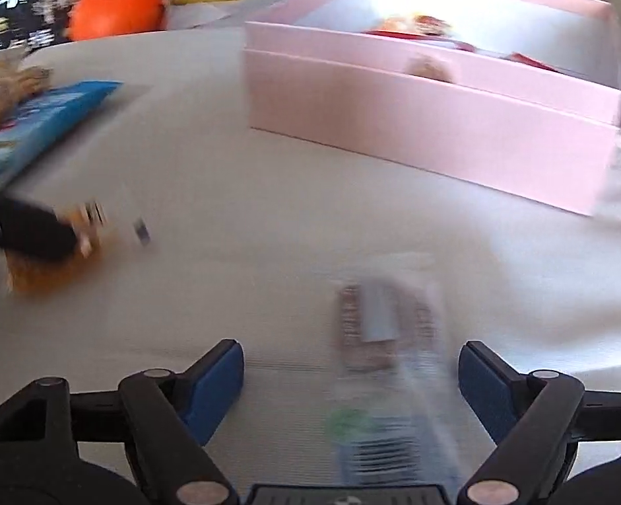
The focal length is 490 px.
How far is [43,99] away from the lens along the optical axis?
30.0cm

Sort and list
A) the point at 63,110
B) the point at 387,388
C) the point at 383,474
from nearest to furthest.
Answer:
the point at 383,474
the point at 387,388
the point at 63,110

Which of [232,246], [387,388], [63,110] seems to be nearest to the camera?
[387,388]

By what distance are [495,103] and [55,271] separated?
20.9cm

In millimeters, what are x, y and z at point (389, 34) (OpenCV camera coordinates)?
(59, -166, 347)

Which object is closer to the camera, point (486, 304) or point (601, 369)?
point (601, 369)

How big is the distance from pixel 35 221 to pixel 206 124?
0.499 feet

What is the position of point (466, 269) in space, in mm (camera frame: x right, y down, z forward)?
(64, 7, 194)

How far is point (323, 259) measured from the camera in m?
0.20

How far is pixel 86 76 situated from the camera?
379mm

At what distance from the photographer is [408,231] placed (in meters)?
0.21

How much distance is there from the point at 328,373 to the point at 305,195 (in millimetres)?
100

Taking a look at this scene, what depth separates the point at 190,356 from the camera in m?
0.17

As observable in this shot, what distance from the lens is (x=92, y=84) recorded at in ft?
1.02

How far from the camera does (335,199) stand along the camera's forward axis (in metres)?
0.23

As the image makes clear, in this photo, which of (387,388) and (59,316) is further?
(59,316)

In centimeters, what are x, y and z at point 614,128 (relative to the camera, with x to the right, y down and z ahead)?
(13.1, -5.3, 17.9)

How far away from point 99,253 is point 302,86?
13.3 cm

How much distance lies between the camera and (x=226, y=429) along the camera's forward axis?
15.0 cm

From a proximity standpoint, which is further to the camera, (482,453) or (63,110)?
(63,110)

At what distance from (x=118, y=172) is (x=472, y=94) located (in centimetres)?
19.3

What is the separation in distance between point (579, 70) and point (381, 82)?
215 mm

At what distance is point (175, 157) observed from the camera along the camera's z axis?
0.27 metres
